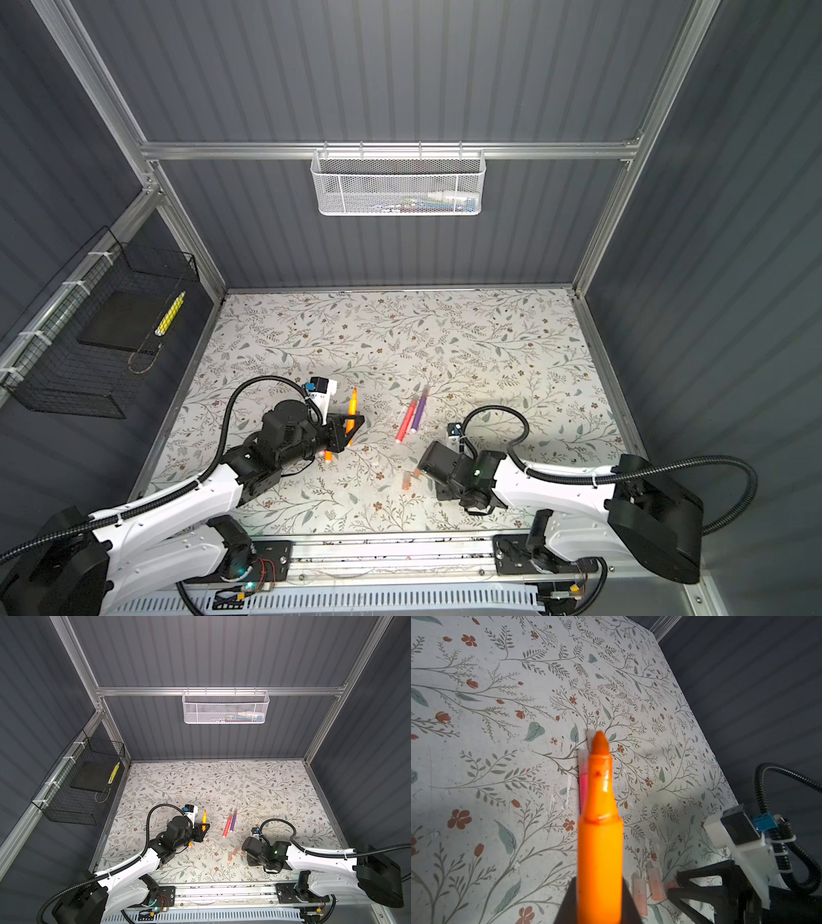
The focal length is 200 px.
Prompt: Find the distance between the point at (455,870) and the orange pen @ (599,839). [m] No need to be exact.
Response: 0.15 meters.

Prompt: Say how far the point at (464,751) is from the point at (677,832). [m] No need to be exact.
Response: 0.33 meters.

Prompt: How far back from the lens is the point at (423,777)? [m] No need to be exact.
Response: 0.15 meters.

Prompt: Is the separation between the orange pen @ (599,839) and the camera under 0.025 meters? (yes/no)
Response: No.

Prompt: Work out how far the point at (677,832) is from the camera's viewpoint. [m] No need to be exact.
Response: 0.36 meters.

